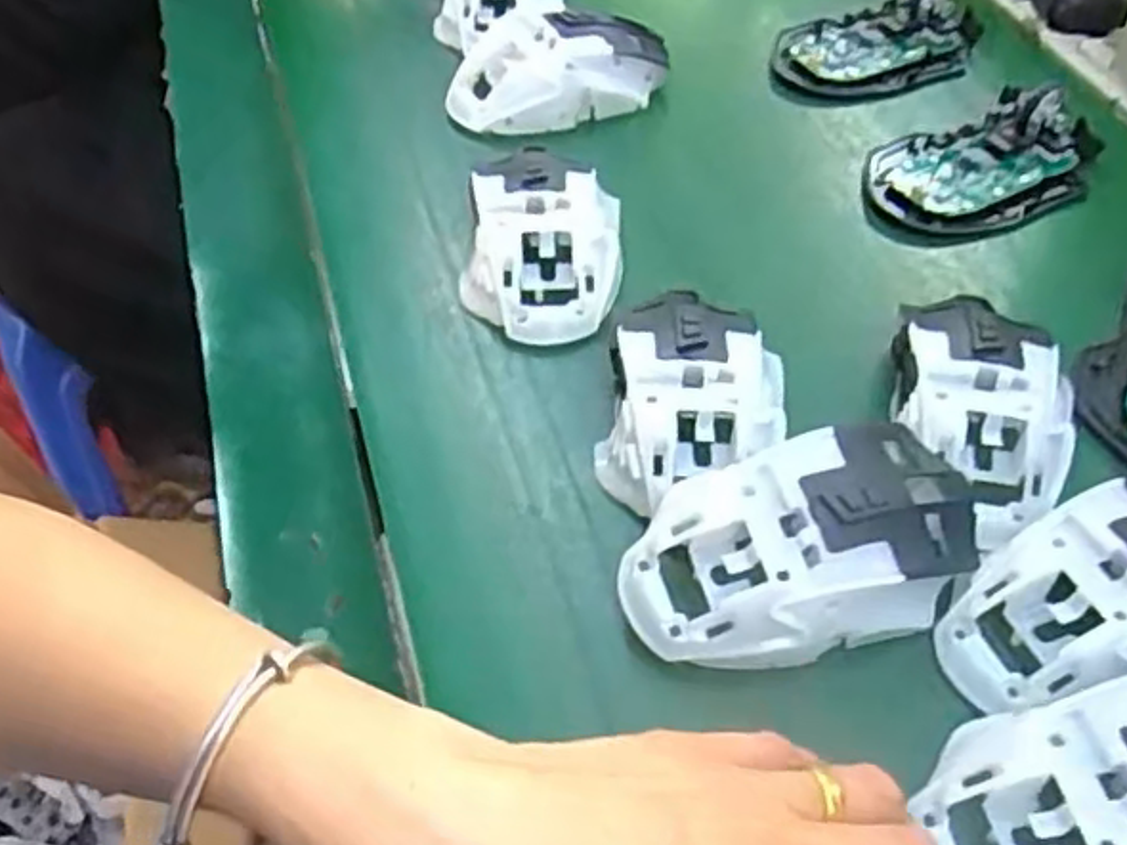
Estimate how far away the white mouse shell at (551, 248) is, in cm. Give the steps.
Opposite edges: (538, 150), (538, 348)
Actual span ≈ 8.4 cm
Span in the image = 348 − 150 = 198 px
Focal length ≈ 1060 px
Depth = focal length × actual span ÷ span in the image = 1060 × 8.4 ÷ 198 = 45.0 cm
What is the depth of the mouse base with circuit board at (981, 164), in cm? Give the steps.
Opposite edges: (876, 220), (1086, 122)
Actual span ≈ 10.7 cm
Span in the image = √((1086 − 876)² + (220 − 122)²) = 232 px
Depth = focal length × actual span ÷ span in the image = 1060 × 10.7 ÷ 232 = 48.9 cm
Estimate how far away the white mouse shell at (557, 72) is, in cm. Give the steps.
Opposite edges: (450, 80), (668, 66)
Actual span ≈ 11.0 cm
Span in the image = √((668 − 450)² + (80 − 66)²) = 218 px
Depth = focal length × actual span ÷ span in the image = 1060 × 11.0 ÷ 218 = 53.5 cm
